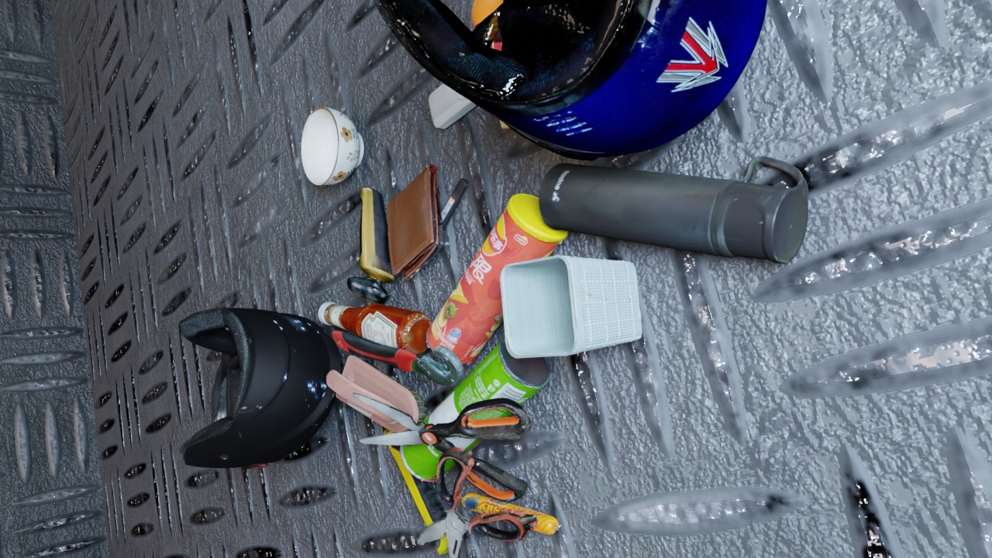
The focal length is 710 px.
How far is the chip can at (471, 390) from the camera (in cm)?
83.5
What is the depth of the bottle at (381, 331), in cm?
98.4
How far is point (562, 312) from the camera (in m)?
0.641
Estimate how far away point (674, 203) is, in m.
0.608
